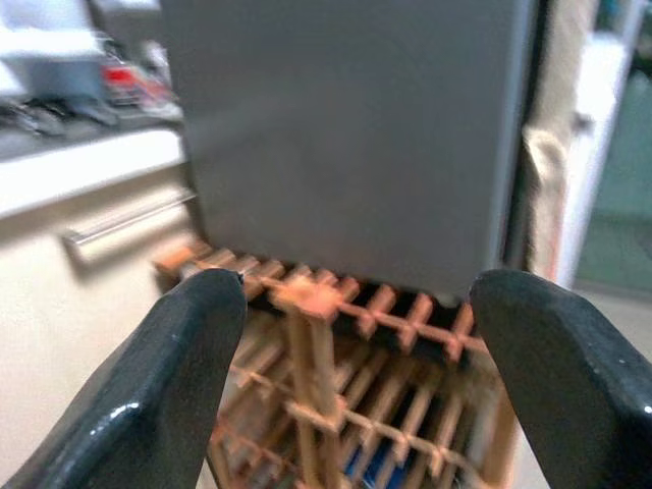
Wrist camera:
(1) Is the spot at 11,180 out past 20 cm from the camera? Reply YES or NO.
Solution: YES
(2) From the camera's point of view, which is nearer: the spot at 340,474 or the spot at 555,206?
Solution: the spot at 555,206
(3) So how far away from us is the spot at 546,51 in this picture? A rough figure will do.
Solution: 33 cm
(4) Distance, the spot at 493,337 to the spot at 340,474? A rough figure will do.
Solution: 60 cm
(5) Estimate how far from the lens the spot at 493,337 is. A rough figure will do.
Solution: 10 cm
(6) Along the viewing direction, how far away is the spot at 562,179? A rough figure will do.
Solution: 40 cm
